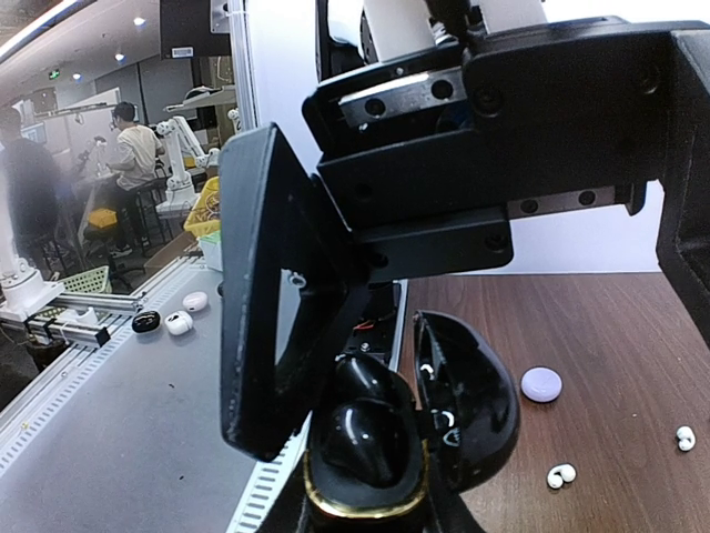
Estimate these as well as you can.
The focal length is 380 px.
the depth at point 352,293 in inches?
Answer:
4.6 inches
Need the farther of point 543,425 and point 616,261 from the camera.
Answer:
point 616,261
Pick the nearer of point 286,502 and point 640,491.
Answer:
point 286,502
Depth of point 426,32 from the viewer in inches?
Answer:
3.5 inches
